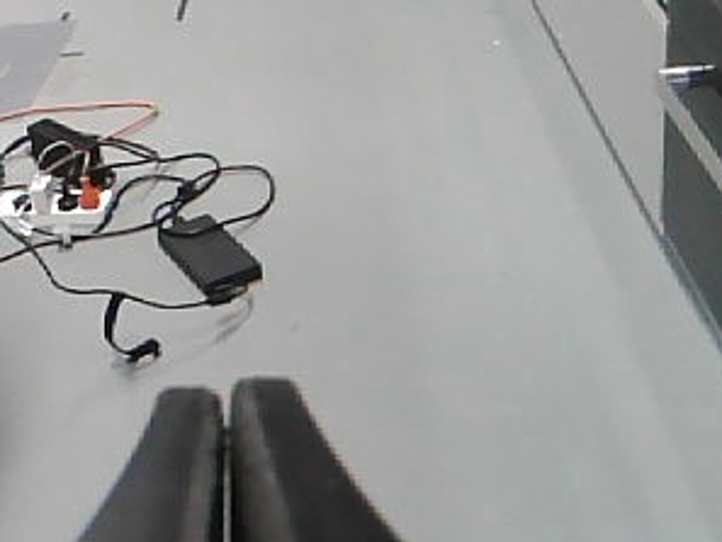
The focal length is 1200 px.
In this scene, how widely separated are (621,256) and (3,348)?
915 mm

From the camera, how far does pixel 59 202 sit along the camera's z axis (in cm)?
204.5

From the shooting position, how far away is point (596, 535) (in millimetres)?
1379

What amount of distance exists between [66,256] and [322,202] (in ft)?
1.427

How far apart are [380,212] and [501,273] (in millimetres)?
267

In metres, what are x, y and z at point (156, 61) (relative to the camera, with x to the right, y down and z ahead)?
(-0.451, -0.463, 2.613)

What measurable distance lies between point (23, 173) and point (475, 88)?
0.885 meters

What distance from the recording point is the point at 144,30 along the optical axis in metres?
2.783

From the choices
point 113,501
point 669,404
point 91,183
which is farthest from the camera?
point 91,183

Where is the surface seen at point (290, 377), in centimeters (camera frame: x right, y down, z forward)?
(-9.6, 14.4, 163.8)

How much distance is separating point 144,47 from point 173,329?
1137mm

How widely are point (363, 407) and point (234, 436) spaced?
58.51 inches

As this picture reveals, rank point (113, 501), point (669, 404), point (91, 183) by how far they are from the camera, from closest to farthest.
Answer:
point (113, 501) < point (669, 404) < point (91, 183)

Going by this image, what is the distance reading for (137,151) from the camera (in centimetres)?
223.6

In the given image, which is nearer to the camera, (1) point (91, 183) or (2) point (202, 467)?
(2) point (202, 467)

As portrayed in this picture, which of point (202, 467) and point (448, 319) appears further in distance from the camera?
point (448, 319)

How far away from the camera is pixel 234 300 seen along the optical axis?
5.912 feet

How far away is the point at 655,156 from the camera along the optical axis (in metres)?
1.773

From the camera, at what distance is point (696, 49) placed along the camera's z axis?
144.8 cm

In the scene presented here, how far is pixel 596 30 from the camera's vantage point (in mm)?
2028

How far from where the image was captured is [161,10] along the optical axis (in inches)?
113.70

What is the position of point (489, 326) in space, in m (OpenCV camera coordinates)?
(0.175, 0.076, 1.708)

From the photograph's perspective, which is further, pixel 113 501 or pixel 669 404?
pixel 669 404
